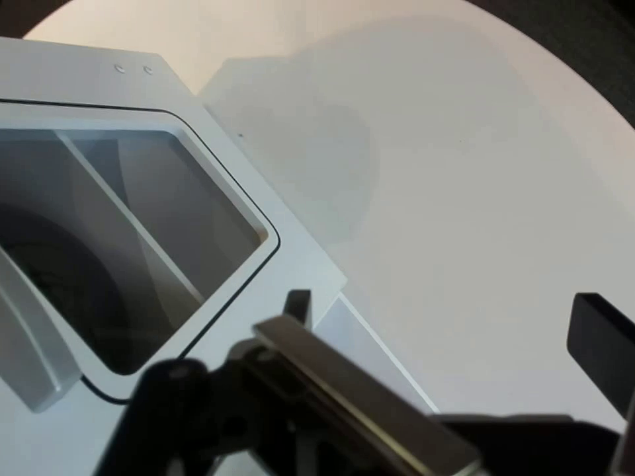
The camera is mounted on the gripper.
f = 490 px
The segment joining the white worktop near (487, 198) and point (266, 25) has a length of 25.5 cm.
Measured from the camera, the white worktop near (487, 198) is 41.8 cm away.
Point (215, 25) appears at a camera distance of 46.7 cm.
From the viewpoint of this photo, point (290, 166) is 47.1 cm away.
The estimated depth of point (505, 391) from the camera is 44.2 cm.
